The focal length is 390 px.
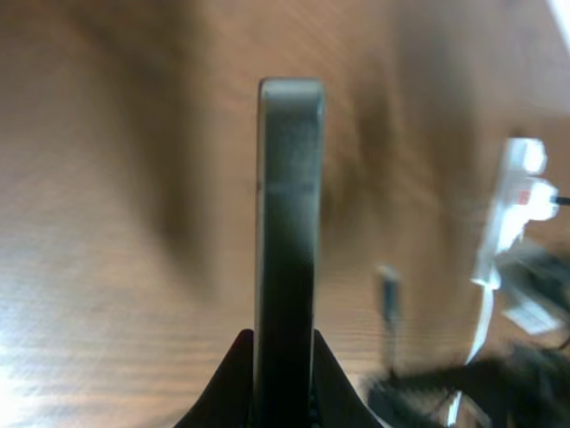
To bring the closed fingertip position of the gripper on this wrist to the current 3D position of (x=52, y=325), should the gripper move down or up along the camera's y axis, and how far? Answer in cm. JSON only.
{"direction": "down", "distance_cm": 2.2}

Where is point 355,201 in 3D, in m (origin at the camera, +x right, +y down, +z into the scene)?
(0.061, -0.011, 0.332)

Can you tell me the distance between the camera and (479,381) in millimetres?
191

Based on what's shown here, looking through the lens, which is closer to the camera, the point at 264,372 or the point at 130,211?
the point at 264,372

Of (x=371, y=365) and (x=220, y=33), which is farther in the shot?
(x=371, y=365)

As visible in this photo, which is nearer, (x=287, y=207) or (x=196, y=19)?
(x=287, y=207)

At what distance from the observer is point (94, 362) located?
0.681 ft

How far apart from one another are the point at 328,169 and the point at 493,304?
463 millimetres

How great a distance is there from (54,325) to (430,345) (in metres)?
0.431

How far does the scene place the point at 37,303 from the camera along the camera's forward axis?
0.604 feet

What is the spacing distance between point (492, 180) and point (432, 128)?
0.184 m

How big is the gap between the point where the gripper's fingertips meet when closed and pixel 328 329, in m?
0.256

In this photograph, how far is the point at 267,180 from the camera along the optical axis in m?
0.064

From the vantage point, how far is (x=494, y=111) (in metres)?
0.489

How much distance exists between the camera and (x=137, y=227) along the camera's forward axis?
210mm

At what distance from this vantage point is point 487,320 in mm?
601

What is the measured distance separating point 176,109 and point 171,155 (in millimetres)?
25

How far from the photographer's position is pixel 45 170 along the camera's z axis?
0.578 ft

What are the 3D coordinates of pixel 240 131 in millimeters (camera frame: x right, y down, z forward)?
(-28, -52, 243)

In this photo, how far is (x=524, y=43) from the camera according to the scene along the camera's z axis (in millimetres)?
513

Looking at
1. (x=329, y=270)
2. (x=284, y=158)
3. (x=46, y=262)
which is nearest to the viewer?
(x=284, y=158)

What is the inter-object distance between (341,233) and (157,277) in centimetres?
16.1

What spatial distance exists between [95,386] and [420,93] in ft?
1.162

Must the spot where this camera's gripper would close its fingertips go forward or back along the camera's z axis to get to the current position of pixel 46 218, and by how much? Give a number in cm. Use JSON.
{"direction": "forward", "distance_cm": 8.5}

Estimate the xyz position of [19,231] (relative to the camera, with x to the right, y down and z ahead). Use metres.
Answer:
(-0.121, 0.008, 0.174)

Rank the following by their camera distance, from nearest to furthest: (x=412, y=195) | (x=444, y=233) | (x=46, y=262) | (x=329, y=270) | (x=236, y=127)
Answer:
(x=46, y=262), (x=236, y=127), (x=329, y=270), (x=412, y=195), (x=444, y=233)

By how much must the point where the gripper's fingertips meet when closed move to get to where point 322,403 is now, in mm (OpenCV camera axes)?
(8, -4, -34)
